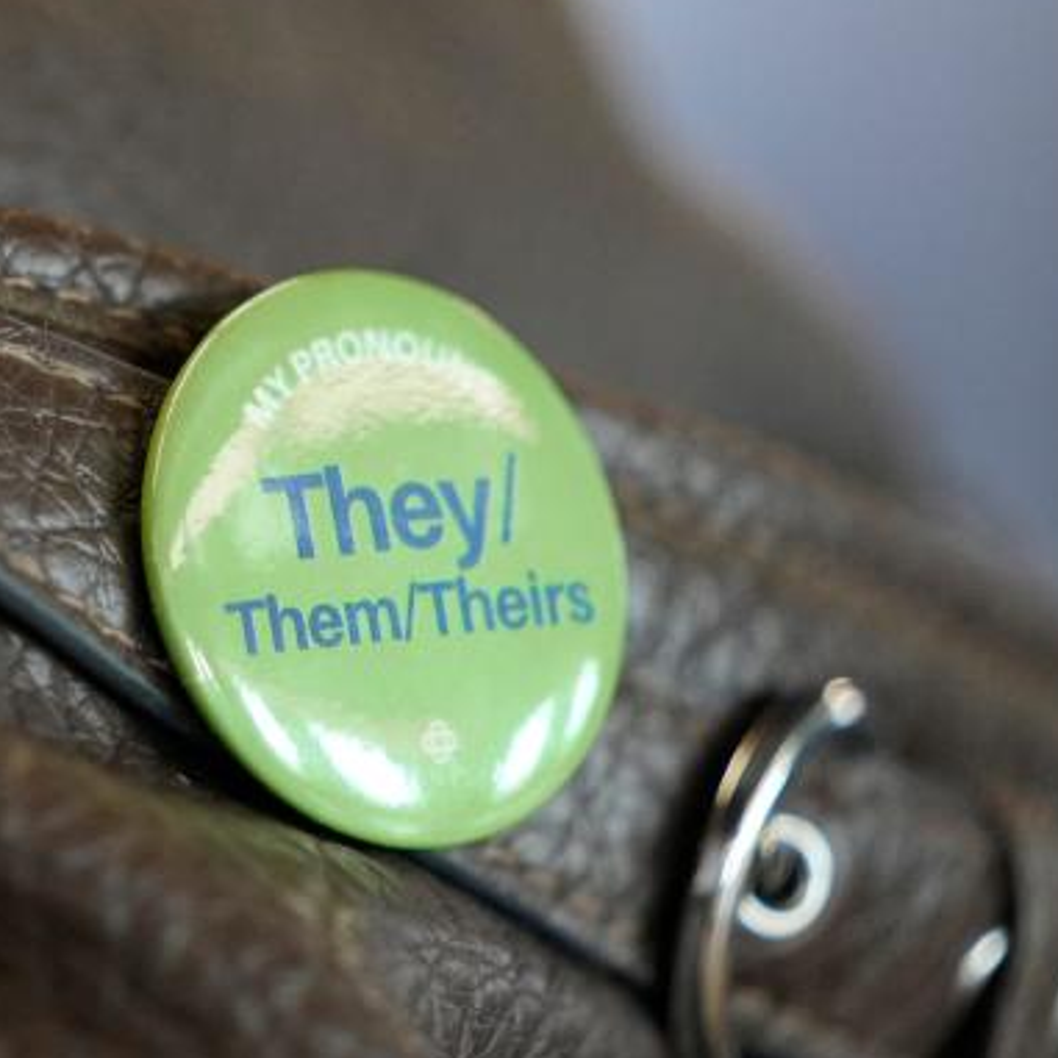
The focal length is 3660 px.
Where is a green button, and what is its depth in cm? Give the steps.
Pixel: (384, 559)
Opposite edges: (290, 281), (484, 837)
Size in the image = sqrt((484 - 290)**2 + (837 - 281)**2) = 589 px
Real size ~ 3.6 cm
Depth = focal length * real size / size in the image = 3660 * 3.6 / 589 = 22.4 cm
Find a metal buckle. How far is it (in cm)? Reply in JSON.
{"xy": [745, 892], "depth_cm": 24.0}
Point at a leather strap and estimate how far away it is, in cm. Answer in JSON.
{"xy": [695, 678], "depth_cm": 24.2}
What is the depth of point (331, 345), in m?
0.225
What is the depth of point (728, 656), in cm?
24.4
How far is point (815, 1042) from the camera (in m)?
0.247
